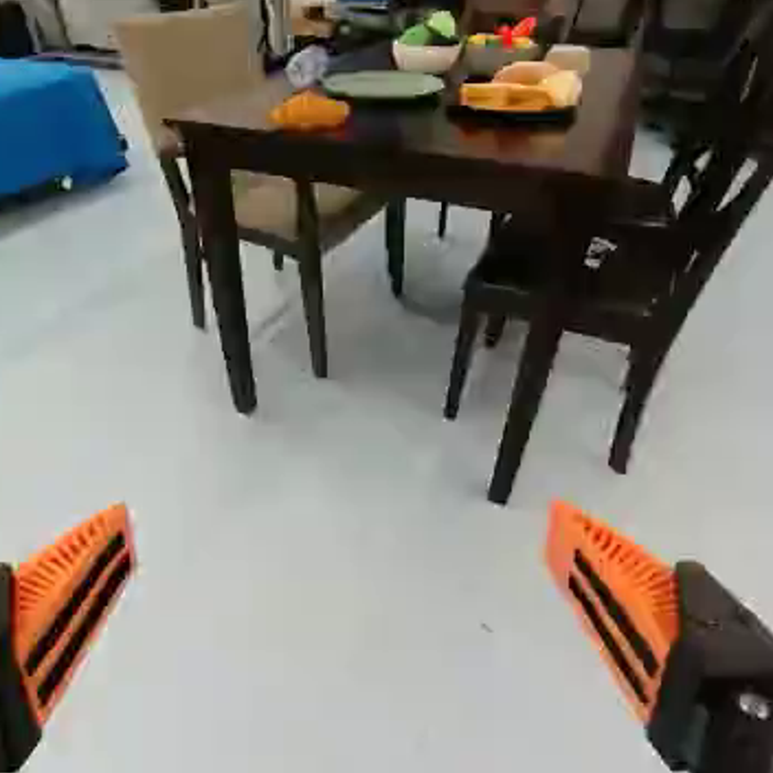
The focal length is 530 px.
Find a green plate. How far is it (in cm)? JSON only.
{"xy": [378, 84], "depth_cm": 108.9}
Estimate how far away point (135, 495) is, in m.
1.192
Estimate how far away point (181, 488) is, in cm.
120.0
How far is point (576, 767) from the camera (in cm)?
79.6
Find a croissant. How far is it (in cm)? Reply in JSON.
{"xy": [306, 110], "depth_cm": 84.7}
